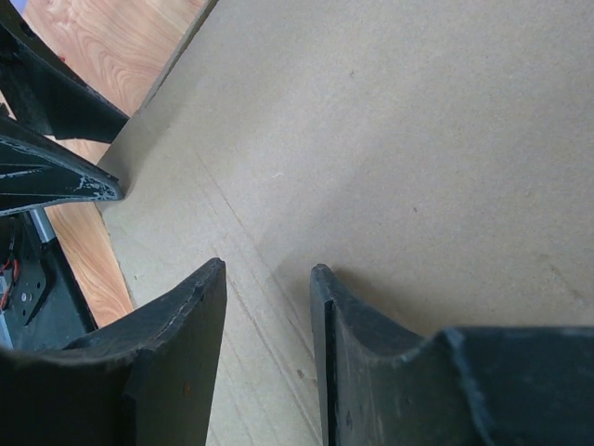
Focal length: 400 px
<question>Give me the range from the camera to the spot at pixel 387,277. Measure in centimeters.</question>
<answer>13.3 centimeters</answer>
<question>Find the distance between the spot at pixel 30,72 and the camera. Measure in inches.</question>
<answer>8.2 inches</answer>
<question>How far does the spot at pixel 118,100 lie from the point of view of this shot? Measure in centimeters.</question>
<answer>34.5 centimeters</answer>
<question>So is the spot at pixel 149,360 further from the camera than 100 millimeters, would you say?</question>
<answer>no</answer>
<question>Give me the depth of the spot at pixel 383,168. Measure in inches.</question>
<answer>5.4 inches</answer>
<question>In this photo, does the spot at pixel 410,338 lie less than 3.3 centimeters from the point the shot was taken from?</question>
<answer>no</answer>
